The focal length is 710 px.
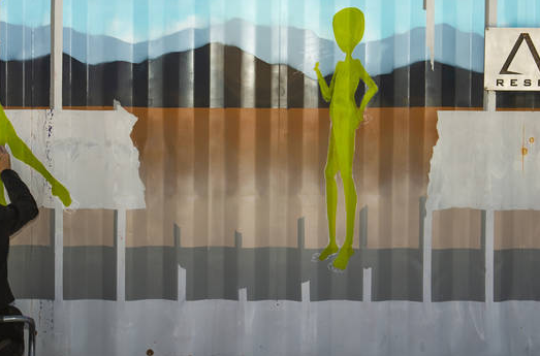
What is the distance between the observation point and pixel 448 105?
4314 mm

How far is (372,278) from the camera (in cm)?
441

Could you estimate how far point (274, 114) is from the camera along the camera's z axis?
4.33m

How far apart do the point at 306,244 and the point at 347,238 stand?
0.84ft

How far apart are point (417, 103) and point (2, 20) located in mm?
2573

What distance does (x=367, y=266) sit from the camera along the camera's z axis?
173 inches

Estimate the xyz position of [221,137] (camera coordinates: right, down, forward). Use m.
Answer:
(-0.30, -0.25, 4.35)

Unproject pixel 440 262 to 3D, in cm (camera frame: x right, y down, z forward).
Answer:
(105, 52, 440)

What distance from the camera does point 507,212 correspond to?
4363mm

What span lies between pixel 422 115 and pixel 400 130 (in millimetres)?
168

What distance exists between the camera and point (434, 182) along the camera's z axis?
14.3 feet

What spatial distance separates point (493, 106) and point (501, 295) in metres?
1.17

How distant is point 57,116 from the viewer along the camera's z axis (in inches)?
170

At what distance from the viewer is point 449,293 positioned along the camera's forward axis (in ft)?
14.5

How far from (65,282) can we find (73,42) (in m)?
1.47

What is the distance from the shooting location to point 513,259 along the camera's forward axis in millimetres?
4390

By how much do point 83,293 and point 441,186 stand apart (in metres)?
2.30

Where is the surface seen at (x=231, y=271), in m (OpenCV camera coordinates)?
(-0.23, 0.58, 4.42)
